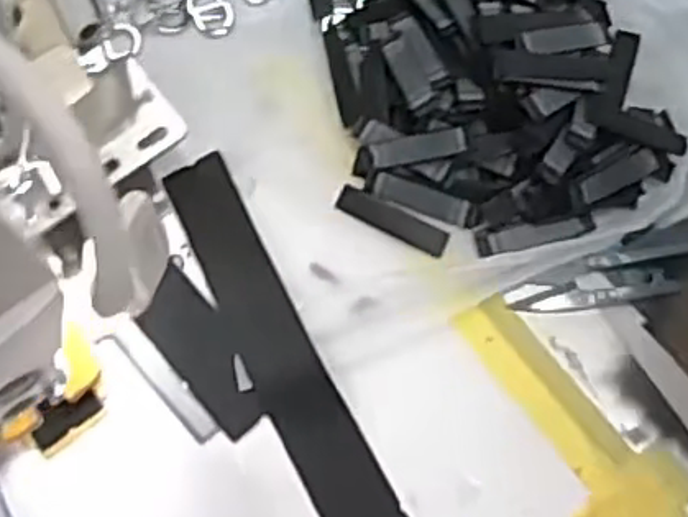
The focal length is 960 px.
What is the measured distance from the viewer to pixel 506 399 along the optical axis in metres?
0.410

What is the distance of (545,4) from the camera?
1.403 ft

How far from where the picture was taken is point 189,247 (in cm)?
42.6

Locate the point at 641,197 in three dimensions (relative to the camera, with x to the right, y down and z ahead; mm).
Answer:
(130, -28, 430)

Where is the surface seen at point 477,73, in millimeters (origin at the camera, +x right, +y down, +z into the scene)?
(58, -81, 415)

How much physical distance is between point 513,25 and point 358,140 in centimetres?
8.5

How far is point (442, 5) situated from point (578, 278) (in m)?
0.133

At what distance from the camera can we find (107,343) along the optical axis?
1.348 feet

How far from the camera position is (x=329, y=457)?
0.400 metres

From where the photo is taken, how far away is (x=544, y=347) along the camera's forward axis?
415mm

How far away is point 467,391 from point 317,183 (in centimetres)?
10.9

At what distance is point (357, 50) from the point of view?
1.454 feet

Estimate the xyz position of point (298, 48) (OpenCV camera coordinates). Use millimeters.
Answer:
(-22, -102, 455)

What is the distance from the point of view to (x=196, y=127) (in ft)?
1.453

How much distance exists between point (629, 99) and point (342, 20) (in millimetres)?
139

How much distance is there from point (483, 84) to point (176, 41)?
15.3cm

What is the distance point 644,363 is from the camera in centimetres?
42.0

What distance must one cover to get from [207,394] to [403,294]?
0.305 ft
